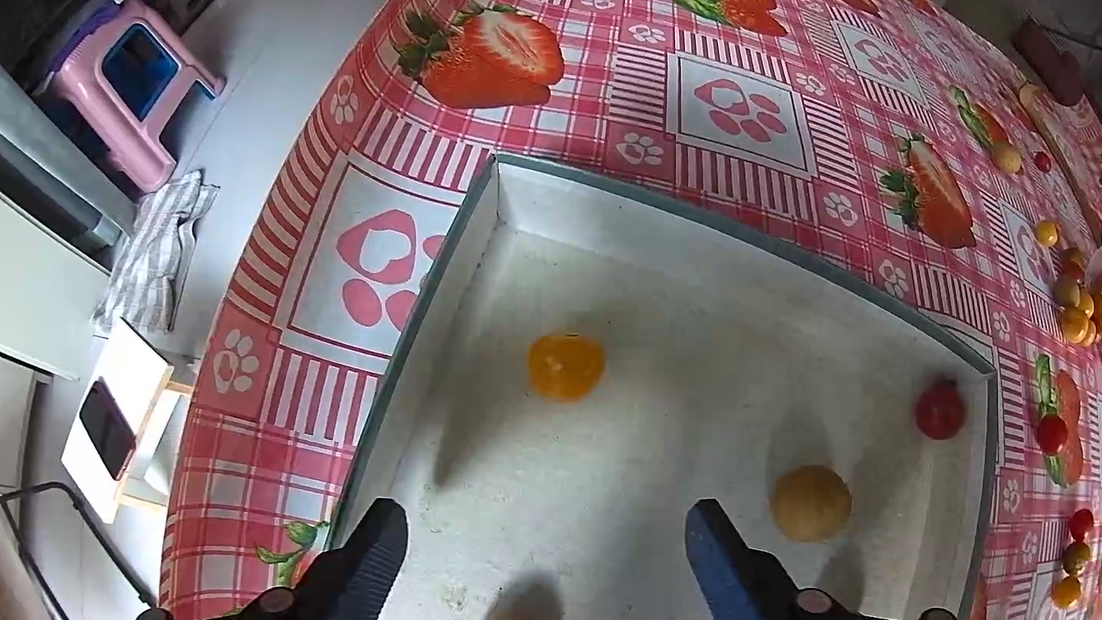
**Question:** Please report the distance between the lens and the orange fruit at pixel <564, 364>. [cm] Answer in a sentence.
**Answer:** Relative to the camera, the orange fruit at pixel <564, 364> sits at a depth of 13.8cm.

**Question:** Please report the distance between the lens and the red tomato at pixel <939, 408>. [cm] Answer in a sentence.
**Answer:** Relative to the camera, the red tomato at pixel <939, 408> sits at a depth of 13.8cm.

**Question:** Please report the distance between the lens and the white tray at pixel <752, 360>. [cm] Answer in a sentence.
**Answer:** Relative to the camera, the white tray at pixel <752, 360> sits at a depth of 15.4cm.

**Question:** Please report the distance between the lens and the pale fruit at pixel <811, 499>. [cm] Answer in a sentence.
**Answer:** Relative to the camera, the pale fruit at pixel <811, 499> sits at a depth of 12.1cm.

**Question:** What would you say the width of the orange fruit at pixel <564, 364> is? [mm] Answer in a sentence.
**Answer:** The orange fruit at pixel <564, 364> is approximately 23mm in width.

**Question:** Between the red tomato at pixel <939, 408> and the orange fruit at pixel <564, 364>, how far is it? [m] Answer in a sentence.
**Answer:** Between the orange fruit at pixel <564, 364> and the red tomato at pixel <939, 408>, the distance is 0.150m.

